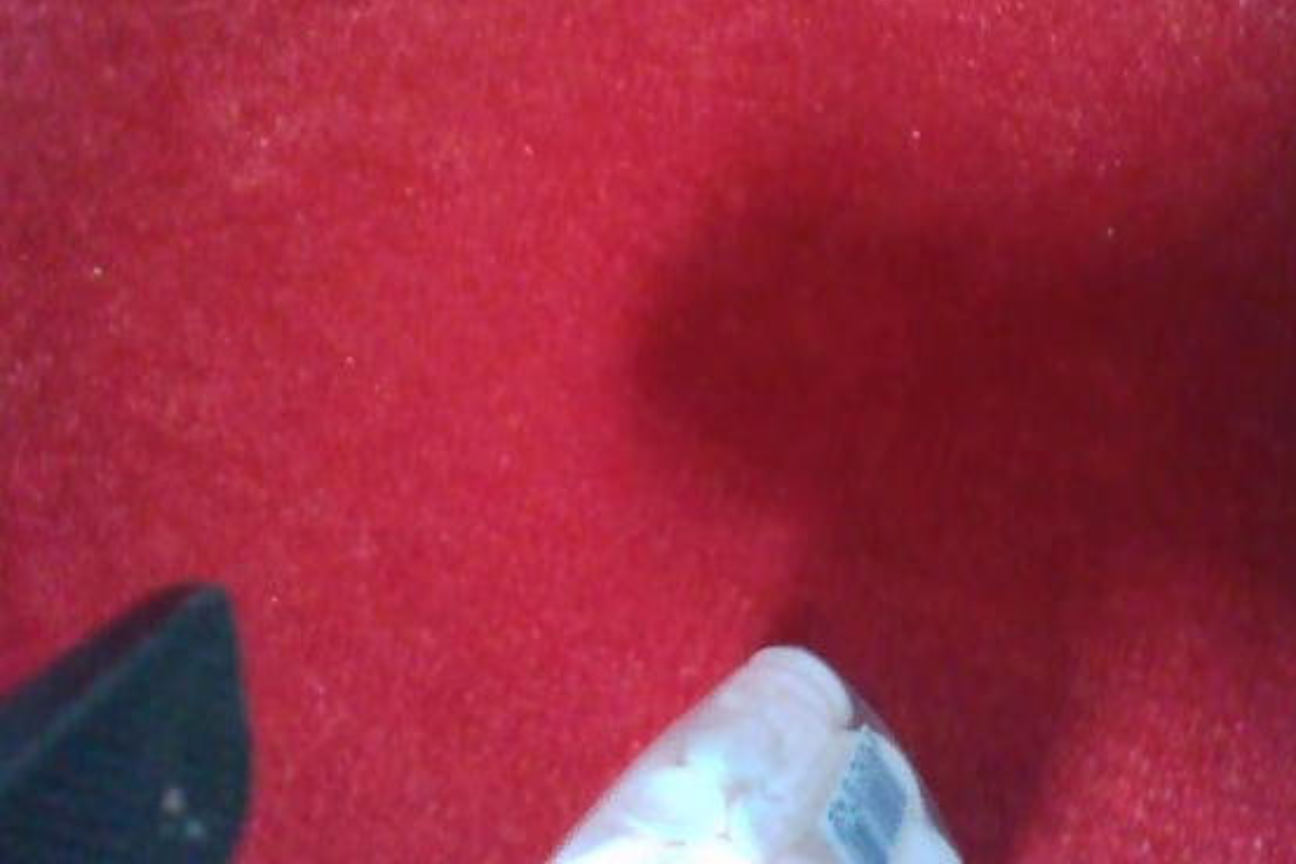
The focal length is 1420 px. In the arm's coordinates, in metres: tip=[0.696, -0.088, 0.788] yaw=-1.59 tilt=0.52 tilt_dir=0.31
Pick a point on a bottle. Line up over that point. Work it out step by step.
Bottle: at (764, 780)
Going straight down, the gripper lands at: (855, 603)
Offset right in the image ≈ -0.003 m
Offset up in the image ≈ -0.009 m
Image right, in the arm's axes = (cos(yaw), sin(yaw)) = (cos(-1.59), sin(-1.59)) = (-0.019, -1.000)
Image up, in the arm's axes = (-sin(yaw), cos(yaw)) = (1.000, -0.019)
Move = offset right × image right + offset up × image up = -0.003 × (-0.019, -1.000) + (-0.009) × (1.000, -0.019) = (-0.009, 0.003) m
Goal = tip + move = (0.696, -0.088) + (-0.009, 0.003) = (0.687, -0.085) m
Distance to move = √((-0.009)² + 0.003²) = 0.009 m
Lined up before the move (within 0.02 m)? 0.009 < 0.02, so yes
